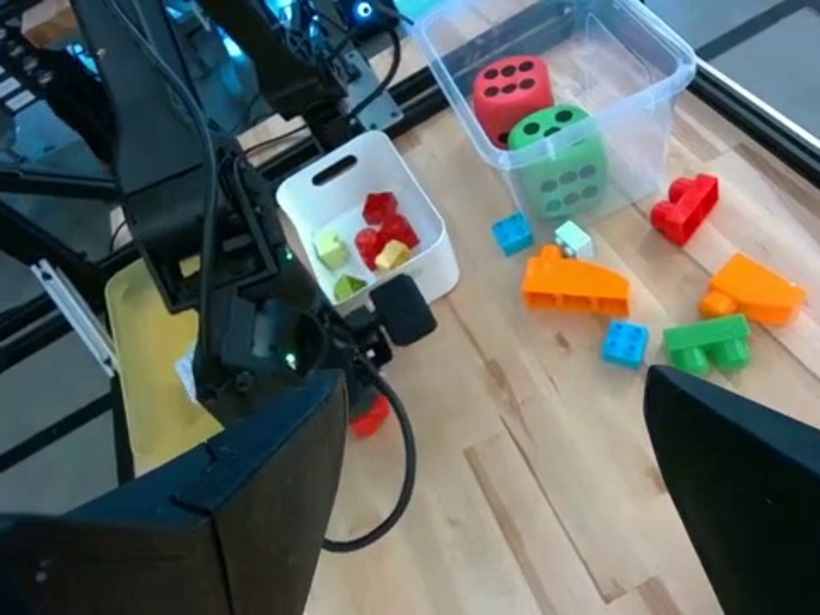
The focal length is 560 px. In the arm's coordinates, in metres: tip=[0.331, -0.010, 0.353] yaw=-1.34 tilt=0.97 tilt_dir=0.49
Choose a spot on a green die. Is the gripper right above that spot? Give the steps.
Green die: at (562, 181)
Where the gripper would land: (642, 585)
Gap right in the picture ~ -0.009 m
Gap up in the picture ~ 0.315 m
Picture right, in the arm's axes = (cos(yaw), sin(yaw)) = (cos(-1.34), sin(-1.34)) = (0.229, -0.973)
Picture up, in the arm's axes = (-sin(yaw), cos(yaw)) = (0.973, 0.229)
Move = gap right * picture right + gap up * picture up = -0.009 * (0.229, -0.973) + 0.315 * (0.973, 0.229) = (0.304, 0.081) m
Goal = tip + move = (0.331, -0.010) + (0.304, 0.081) = (0.635, 0.071) m
Length of the move = sqrt(0.304**2 + 0.081**2) = 0.315 m
Lined up (within 0.02 m)? 0.315 >= 0.02, so no
